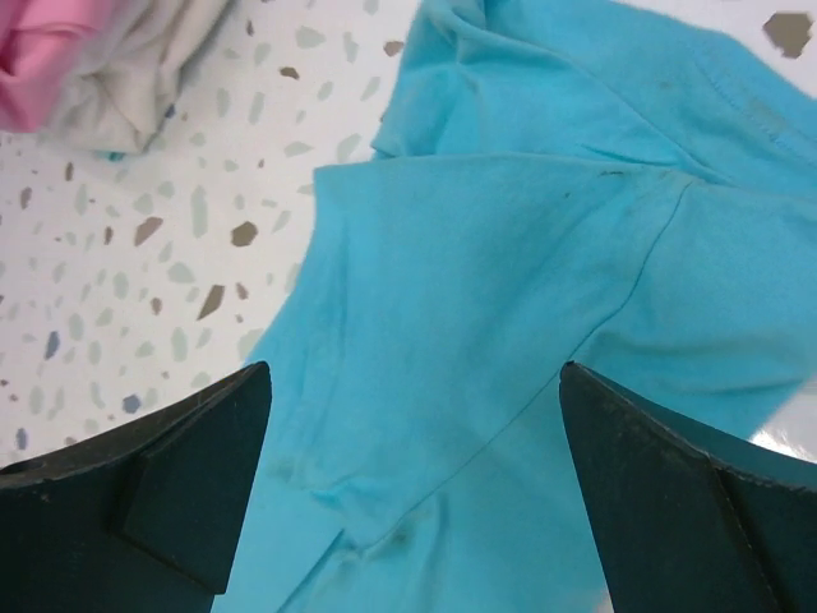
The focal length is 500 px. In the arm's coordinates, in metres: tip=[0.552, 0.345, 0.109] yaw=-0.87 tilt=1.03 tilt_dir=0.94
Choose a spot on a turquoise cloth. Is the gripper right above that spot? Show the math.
Turquoise cloth: at (589, 188)
Spot straight below the gripper: (483, 373)
Offset right in the image: about 0.049 m
Offset up in the image: about 0.078 m
Image right, in the arm's axes = (cos(yaw), sin(yaw)) = (cos(-0.87), sin(-0.87)) = (0.645, -0.764)
Image up, in the arm's axes = (-sin(yaw), cos(yaw)) = (0.764, 0.645)
Move = offset right * image right + offset up * image up = 0.049 * (0.645, -0.764) + 0.078 * (0.764, 0.645) = (0.091, 0.013) m
Target = tip + move = (0.552, 0.345) + (0.091, 0.013) = (0.643, 0.358) m
Length of the move = sqrt(0.091^2 + 0.013^2) = 0.092 m
Lined up (within 0.02 m)? 0.092 >= 0.02, so no
